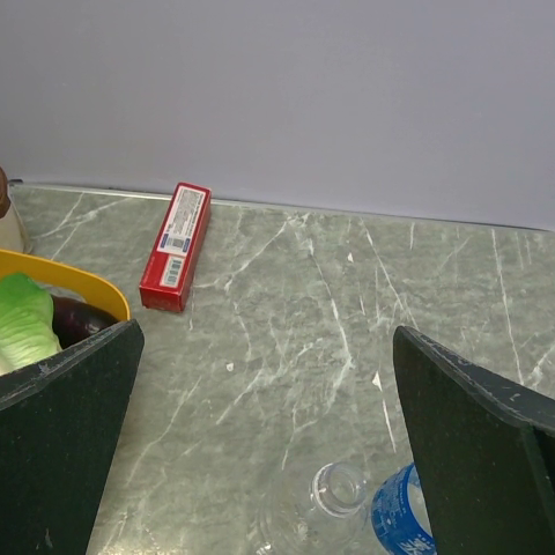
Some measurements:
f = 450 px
If the photo were mistakenly rotated 180 degrees and then flipped top-to-bottom, which side of centre would the red box at [167, 278] be on, right or left? right
With the camera turning rightward, would whatever is at the centre of the current view leave the shot later or earlier than the red box at [167, 278]? later
